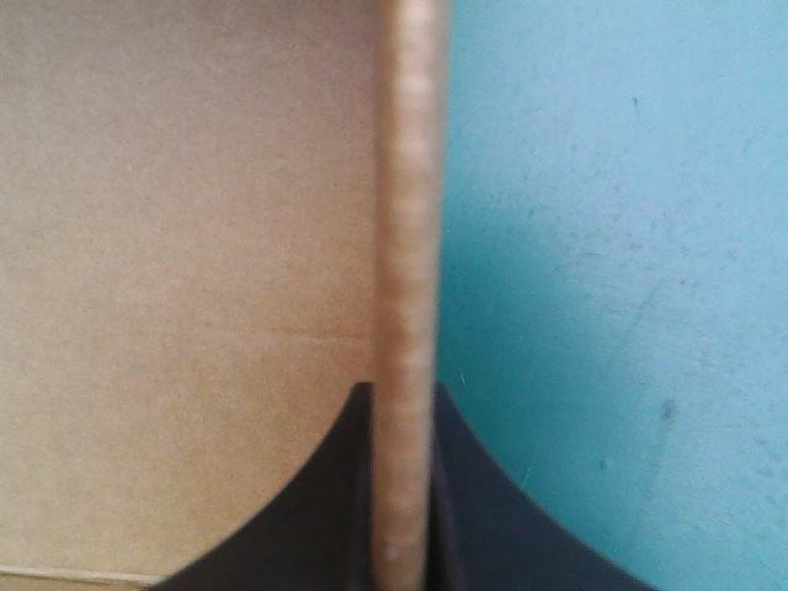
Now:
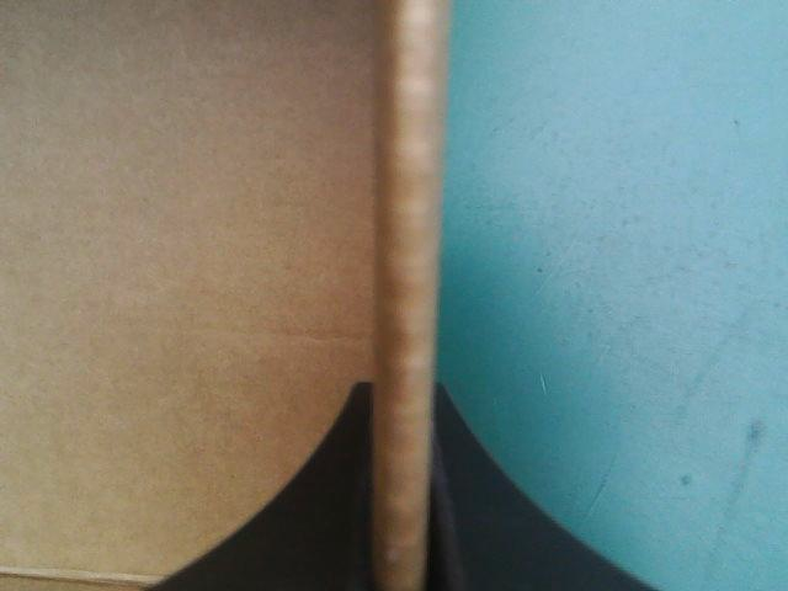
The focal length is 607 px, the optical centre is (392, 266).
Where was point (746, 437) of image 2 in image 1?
[660, 417]
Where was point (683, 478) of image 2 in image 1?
[602, 461]
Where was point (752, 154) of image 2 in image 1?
[650, 136]
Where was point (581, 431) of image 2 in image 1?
[502, 422]
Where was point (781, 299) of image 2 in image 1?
[685, 278]
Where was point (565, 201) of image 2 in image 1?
[475, 196]
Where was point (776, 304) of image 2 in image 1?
[681, 283]
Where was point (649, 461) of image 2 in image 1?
[568, 446]
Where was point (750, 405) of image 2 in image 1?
[661, 385]
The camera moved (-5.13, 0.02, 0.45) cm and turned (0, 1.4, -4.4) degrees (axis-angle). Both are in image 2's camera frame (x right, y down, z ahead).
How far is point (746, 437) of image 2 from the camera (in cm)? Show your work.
Same point in image 1: (660, 417)
Lens distortion: small
Without the rotation = (660, 417) rotated by (0, -1.4, 4.4) degrees = (630, 435)
Shift in x = 630 - 746 = -116 px
Pixels from centre = 630 - 392 = 238 px
Depth = (focal length × move right - pixels from centre × move ahead) / shift = (607 × (-5.13) - 238 × 0.45) / (-116) = (-3113.91 - 107.1) / (-116) = -3221.01 / (-116) = 27.8 cm
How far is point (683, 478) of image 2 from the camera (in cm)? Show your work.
Same point in image 1: (602, 461)
Lens distortion: small
Without the rotation = (602, 461) rotated by (0, -1.4, 4.4) degrees = (570, 474)
Shift in x = 570 - 683 = -113 px
Pixels from centre = 570 - 392 = 178 px
Depth = (focal length × move right - pixels from centre × move ahead) / shift = (607 × (-5.13) - 178 × 0.45) / (-113) = (-3113.91 - 80.1) / (-113) = -3194.01 / (-113) = 28.3 cm
